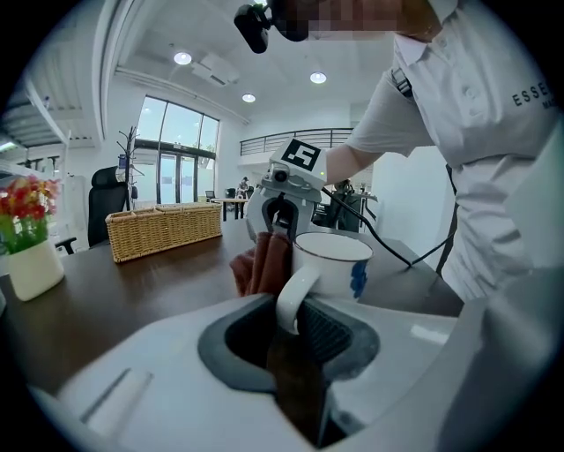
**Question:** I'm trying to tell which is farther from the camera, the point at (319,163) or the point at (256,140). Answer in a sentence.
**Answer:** I think the point at (256,140).

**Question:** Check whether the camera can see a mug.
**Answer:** Yes.

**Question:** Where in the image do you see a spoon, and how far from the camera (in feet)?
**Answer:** I can't see the spoon here.

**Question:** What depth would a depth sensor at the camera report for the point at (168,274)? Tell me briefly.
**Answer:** 0.6 ft.

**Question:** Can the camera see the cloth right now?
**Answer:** Yes.

